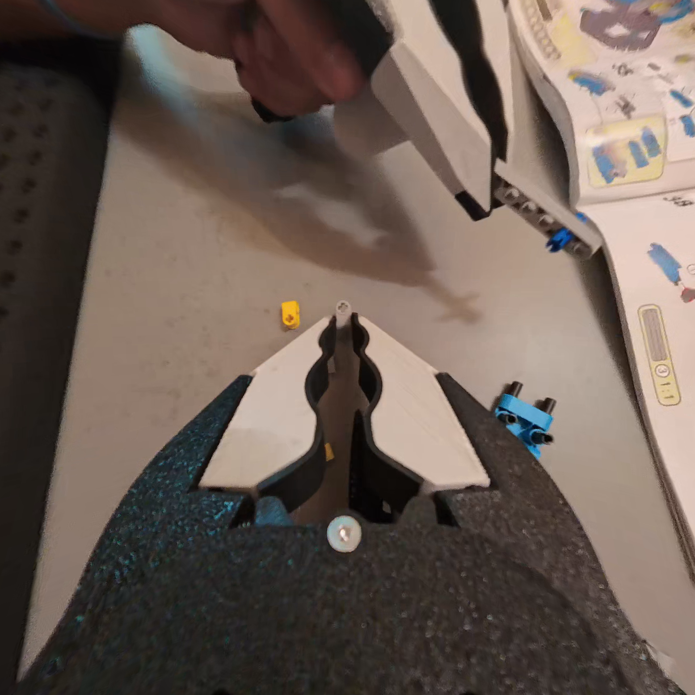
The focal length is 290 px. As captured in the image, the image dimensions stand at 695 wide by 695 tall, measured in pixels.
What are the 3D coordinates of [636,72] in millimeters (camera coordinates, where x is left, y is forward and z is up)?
(-161, 162, 153)

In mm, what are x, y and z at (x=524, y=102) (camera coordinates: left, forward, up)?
(-111, 183, 154)

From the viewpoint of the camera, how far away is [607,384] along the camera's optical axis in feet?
0.467

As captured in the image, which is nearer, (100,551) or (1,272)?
(100,551)

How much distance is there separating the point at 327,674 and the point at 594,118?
0.795ft

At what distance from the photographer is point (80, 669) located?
38mm

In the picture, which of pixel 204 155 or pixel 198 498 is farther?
pixel 204 155

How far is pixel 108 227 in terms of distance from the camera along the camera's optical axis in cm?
19.6

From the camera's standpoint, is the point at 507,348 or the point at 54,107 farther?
the point at 54,107

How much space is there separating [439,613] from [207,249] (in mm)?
201

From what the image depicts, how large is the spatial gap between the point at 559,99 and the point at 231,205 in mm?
202

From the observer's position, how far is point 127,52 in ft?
0.758

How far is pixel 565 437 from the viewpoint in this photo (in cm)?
13.9

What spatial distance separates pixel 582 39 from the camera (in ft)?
0.592

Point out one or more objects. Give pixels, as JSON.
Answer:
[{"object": "small grey connector", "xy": [343, 309]}]

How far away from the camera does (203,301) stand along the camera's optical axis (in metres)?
0.176

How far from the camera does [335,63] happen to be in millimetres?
102

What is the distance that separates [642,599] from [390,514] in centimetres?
10.8
